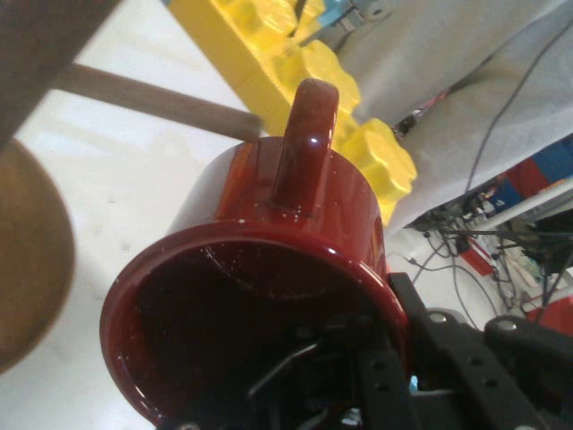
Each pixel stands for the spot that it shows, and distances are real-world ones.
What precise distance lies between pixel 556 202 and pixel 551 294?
0.750m

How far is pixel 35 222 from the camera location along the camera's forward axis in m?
0.278

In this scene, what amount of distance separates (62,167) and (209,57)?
51.4cm

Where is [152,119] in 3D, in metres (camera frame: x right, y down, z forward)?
(-0.099, -0.070, 0.400)

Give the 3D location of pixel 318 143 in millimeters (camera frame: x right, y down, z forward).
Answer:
(8, -18, 138)

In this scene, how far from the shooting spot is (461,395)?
0.107 metres

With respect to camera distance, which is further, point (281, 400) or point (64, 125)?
point (64, 125)

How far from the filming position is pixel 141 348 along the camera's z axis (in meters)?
0.176

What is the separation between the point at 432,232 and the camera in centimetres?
205.6

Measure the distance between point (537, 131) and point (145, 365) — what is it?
2.917 feet

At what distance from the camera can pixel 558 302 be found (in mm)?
2300

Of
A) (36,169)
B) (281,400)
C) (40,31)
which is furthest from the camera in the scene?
(36,169)

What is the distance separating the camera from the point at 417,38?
0.890 metres

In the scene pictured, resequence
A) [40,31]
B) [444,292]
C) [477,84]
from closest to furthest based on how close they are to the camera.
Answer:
[40,31] → [477,84] → [444,292]

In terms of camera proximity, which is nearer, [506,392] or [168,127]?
[506,392]

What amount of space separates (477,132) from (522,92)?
0.092 metres

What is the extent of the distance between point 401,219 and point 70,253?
2.715 ft

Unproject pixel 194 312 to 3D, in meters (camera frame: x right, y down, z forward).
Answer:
(-0.034, 0.036, 0.201)

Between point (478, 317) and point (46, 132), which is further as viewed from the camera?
point (478, 317)

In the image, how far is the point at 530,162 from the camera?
8.077ft

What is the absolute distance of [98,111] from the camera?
1.195 ft

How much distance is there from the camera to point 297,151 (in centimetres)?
13.8

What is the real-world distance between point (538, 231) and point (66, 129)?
9.409 feet
